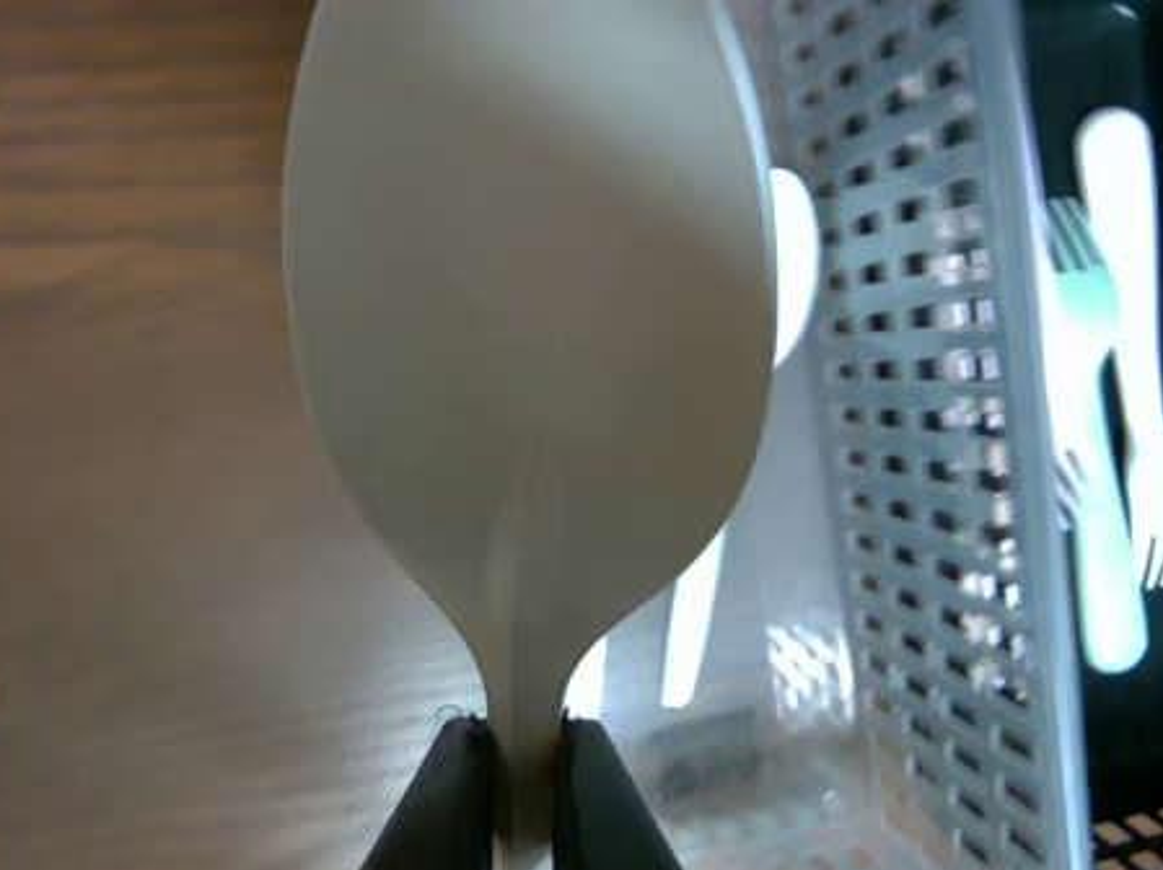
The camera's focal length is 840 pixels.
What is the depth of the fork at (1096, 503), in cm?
28.5
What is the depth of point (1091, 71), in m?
0.266
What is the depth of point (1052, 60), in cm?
26.5
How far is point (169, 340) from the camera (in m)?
0.251
